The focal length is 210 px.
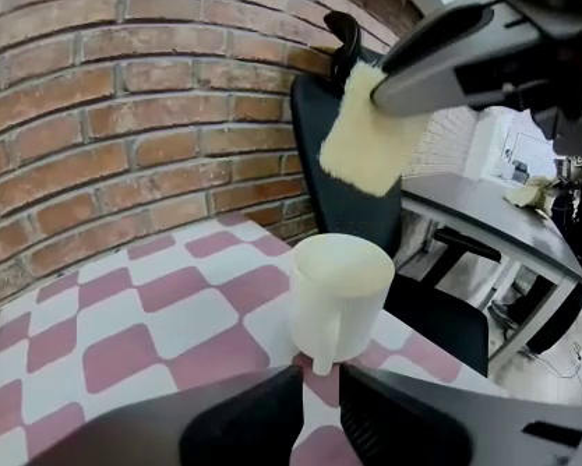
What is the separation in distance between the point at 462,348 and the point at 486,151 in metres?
2.367

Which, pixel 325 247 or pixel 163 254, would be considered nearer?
pixel 325 247

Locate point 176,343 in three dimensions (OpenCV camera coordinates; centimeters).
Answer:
(-12.3, 11.1, 19.2)

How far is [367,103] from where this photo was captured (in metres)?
0.132

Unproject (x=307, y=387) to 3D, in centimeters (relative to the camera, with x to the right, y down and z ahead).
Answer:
(1.1, 13.3, 15.3)

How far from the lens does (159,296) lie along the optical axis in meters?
0.252

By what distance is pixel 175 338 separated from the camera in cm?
19.8

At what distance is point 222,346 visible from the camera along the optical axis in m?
0.191

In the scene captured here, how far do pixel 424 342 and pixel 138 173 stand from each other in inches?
19.27

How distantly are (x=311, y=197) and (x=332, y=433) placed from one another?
0.312m

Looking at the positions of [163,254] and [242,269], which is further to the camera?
[163,254]

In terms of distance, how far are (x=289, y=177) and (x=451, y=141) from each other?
148.7cm

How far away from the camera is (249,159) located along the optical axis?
457mm

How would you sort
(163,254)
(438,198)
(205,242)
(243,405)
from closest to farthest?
1. (243,405)
2. (163,254)
3. (205,242)
4. (438,198)

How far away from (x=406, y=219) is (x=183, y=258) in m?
1.411

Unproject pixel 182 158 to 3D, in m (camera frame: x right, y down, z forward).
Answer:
(-0.199, -0.139, 0.371)

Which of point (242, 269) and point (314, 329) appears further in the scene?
point (242, 269)

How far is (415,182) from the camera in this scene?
0.890 meters

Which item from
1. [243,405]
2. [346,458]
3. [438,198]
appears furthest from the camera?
[438,198]

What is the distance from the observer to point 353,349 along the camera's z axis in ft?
0.521

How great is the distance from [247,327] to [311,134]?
0.275 metres

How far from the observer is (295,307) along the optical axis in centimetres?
15.9

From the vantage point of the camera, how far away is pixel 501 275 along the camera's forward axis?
1422 millimetres
